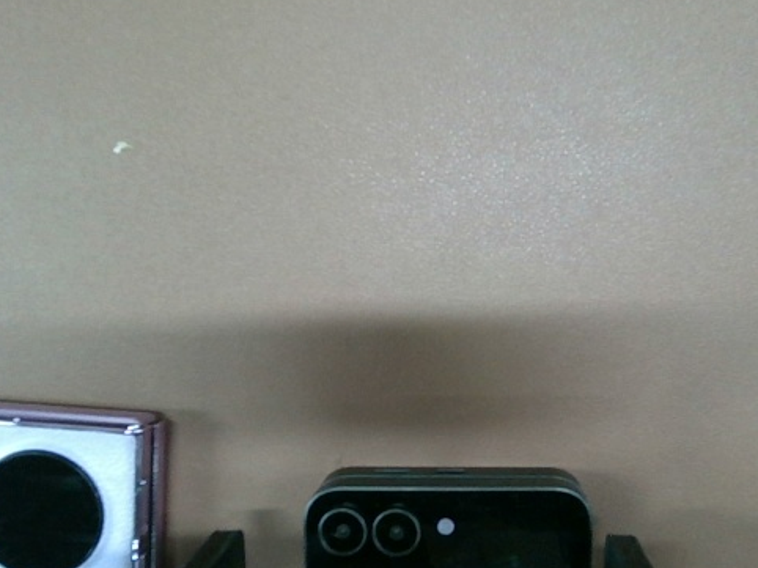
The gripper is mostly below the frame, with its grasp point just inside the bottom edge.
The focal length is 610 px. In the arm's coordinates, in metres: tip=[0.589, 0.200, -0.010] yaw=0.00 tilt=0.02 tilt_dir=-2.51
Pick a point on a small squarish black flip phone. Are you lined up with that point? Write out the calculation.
Small squarish black flip phone: at (448, 562)
Where the gripper would land: (425, 547)
Offset right in the picture: about 0.007 m
Offset up in the picture: about 0.003 m
Picture right, in the arm's axes = (cos(yaw), sin(yaw)) = (cos(0.00), sin(0.00)) = (1.000, 0.000)
Picture up, in the arm's axes = (-sin(yaw), cos(yaw)) = (0.000, 1.000)
Move = offset right * picture right + offset up * picture up = 0.007 * (1.000, 0.000) + 0.003 * (0.000, 1.000) = (0.007, 0.003) m
New position = tip + move = (0.589, 0.200) + (0.007, 0.003) = (0.596, 0.203) m
Distance to move = sqrt(0.007^2 + 0.003^2) = 0.008 m
Lined up (within 0.02 m)? 0.008 < 0.02, so yes
